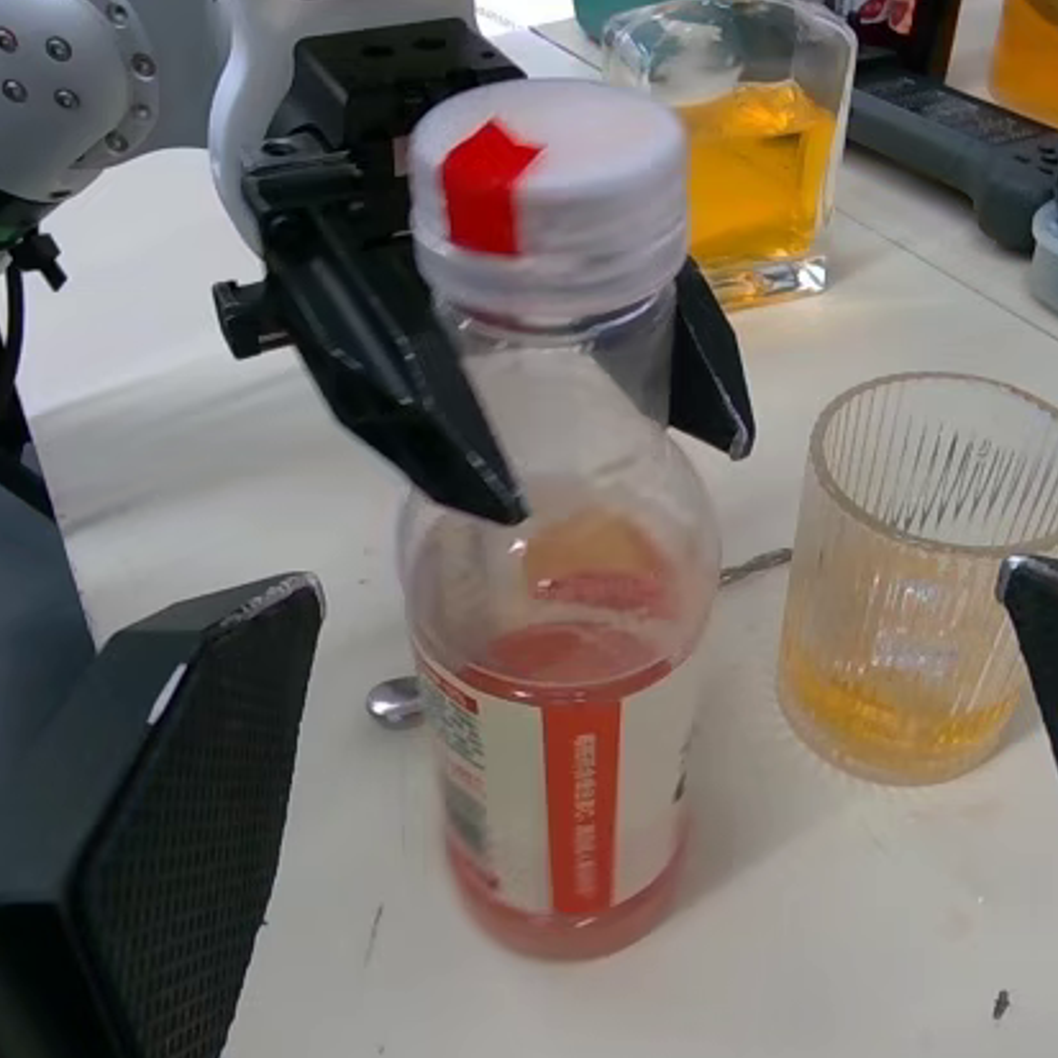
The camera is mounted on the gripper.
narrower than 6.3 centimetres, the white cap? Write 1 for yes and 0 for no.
1
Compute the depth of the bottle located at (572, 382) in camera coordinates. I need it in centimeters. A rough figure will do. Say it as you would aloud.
fifteen centimetres
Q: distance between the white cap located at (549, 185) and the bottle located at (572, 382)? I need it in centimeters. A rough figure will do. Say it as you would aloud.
three centimetres
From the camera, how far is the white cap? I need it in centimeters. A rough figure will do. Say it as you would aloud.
thirteen centimetres
